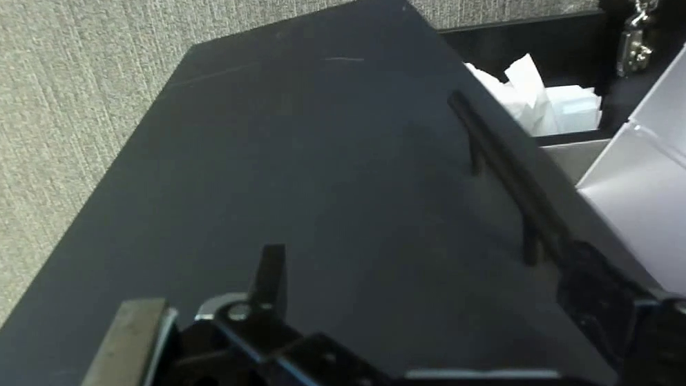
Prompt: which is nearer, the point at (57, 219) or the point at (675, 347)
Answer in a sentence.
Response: That would be the point at (675, 347).

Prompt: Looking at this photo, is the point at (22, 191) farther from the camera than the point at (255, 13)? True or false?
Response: true

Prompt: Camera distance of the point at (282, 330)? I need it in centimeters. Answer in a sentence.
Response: Its depth is about 10.5 centimetres.

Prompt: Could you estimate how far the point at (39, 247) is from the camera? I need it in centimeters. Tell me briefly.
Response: Looks like 99.5 centimetres.

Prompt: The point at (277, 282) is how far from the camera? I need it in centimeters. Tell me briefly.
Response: Looks like 13.1 centimetres.

